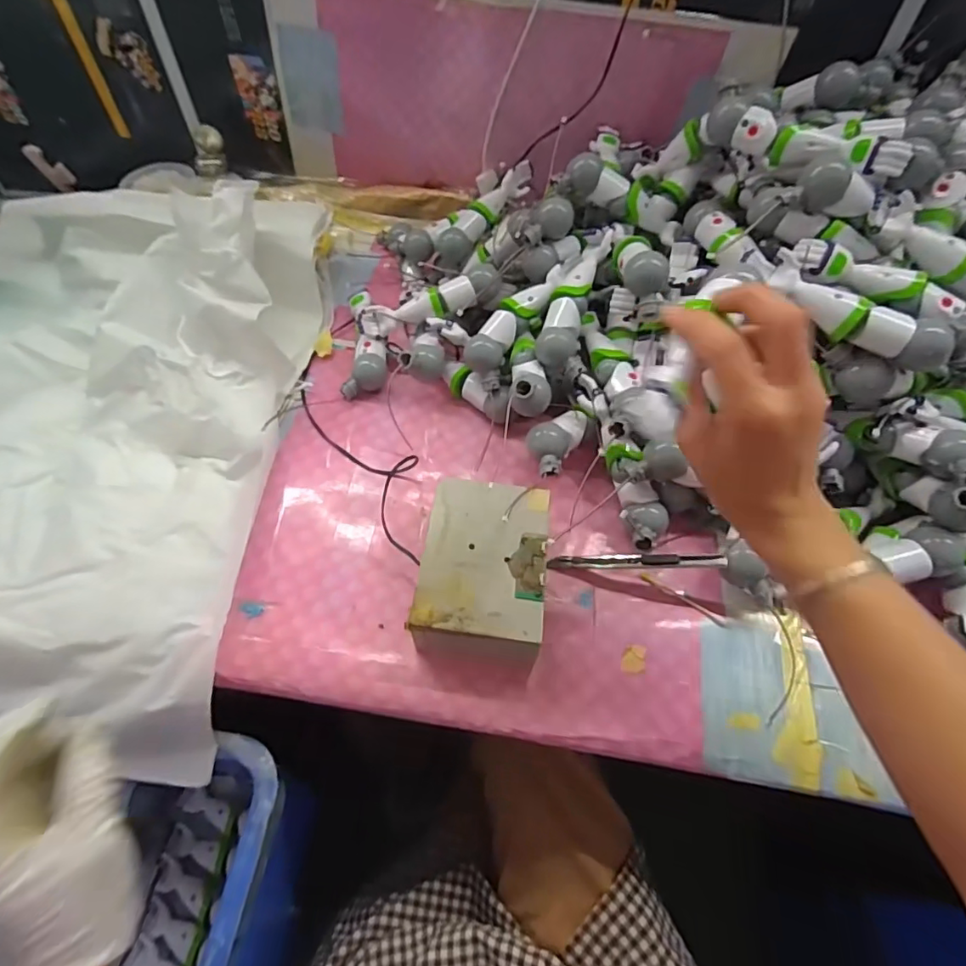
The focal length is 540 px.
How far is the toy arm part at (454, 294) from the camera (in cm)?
53.8
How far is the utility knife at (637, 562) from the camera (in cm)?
43.1
